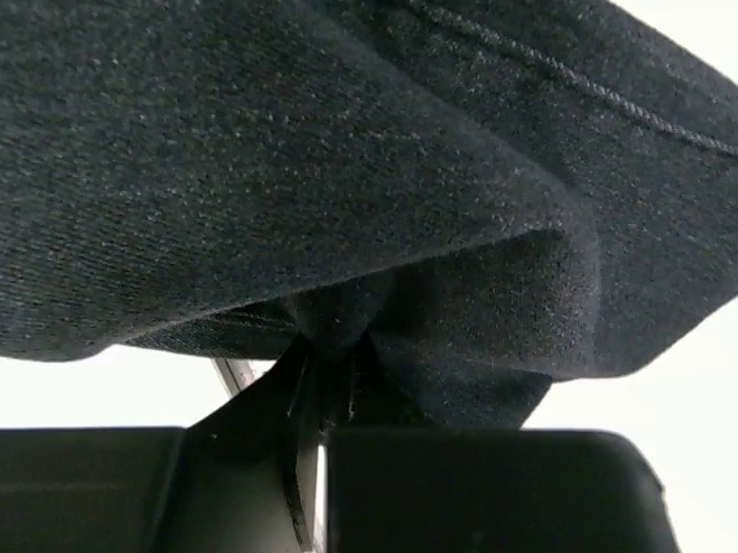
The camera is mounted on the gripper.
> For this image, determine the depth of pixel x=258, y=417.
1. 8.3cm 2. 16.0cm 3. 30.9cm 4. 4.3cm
1
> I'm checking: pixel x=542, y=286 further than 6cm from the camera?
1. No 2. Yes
2
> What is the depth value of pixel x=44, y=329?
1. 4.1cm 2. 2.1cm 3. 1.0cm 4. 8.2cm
4
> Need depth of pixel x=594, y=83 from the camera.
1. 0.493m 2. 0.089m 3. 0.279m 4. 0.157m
2
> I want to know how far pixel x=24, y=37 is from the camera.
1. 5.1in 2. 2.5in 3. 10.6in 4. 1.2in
2
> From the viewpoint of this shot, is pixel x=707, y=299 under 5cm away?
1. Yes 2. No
2
